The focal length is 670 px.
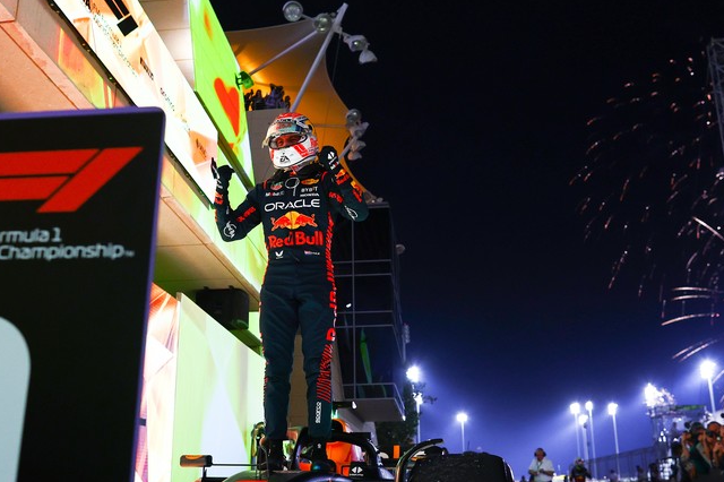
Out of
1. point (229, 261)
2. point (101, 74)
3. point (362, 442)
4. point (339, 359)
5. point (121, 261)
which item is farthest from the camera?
point (339, 359)

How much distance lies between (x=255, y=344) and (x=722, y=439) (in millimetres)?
7243

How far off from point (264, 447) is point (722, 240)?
76.8 feet

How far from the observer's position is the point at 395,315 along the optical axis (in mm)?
25850

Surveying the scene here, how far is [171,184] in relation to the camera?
6.14m

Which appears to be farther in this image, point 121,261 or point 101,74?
point 101,74

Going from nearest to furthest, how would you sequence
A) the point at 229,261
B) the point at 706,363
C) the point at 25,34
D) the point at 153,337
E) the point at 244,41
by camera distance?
1. the point at 25,34
2. the point at 153,337
3. the point at 229,261
4. the point at 244,41
5. the point at 706,363

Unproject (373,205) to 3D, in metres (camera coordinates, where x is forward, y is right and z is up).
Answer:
(24.71, 0.40, 1.28)

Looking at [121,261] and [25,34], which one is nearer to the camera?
[121,261]

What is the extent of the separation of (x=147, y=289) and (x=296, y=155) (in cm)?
263

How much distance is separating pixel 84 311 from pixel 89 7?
4511mm

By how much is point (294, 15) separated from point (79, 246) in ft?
53.4

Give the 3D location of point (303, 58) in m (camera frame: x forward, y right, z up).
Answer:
(18.51, -1.62, 4.96)

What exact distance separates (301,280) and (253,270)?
5.86m

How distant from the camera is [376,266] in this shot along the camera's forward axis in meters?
25.6

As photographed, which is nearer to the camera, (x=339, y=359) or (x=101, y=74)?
(x=101, y=74)

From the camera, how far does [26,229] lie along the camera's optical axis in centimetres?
104

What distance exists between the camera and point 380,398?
79.2ft

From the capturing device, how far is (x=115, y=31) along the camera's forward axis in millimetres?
5268

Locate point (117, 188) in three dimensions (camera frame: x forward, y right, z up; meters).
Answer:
(1.06, -0.39, 0.08)

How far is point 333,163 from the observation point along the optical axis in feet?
11.7

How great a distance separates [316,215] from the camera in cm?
347

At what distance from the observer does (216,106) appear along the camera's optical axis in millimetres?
8071
